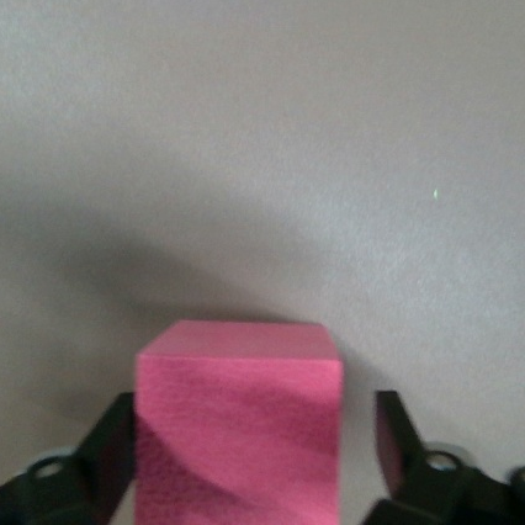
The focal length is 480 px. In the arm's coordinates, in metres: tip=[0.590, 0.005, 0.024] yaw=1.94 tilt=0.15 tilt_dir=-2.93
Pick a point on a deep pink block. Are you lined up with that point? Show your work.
Deep pink block: pixel (237, 401)
Where the gripper would land: (260, 404)
Error right in the image: about -0.006 m
Error up in the image: about 0.011 m
Image right, in the arm's axes = (cos(yaw), sin(yaw)) = (cos(1.94), sin(1.94)) = (-0.361, 0.933)
Image up, in the arm's axes = (-sin(yaw), cos(yaw)) = (-0.933, -0.361)
Move = error right * image right + error up * image up = -0.006 * (-0.361, 0.933) + 0.011 * (-0.933, -0.361) = (-0.008, -0.010) m
New position = tip + move = (0.590, 0.005) + (-0.008, -0.010) = (0.582, -0.005) m
Distance to move = sqrt((-0.008)^2 + (-0.010)^2) = 0.013 m
Lined up (within 0.02 m)? 0.013 < 0.02, so yes
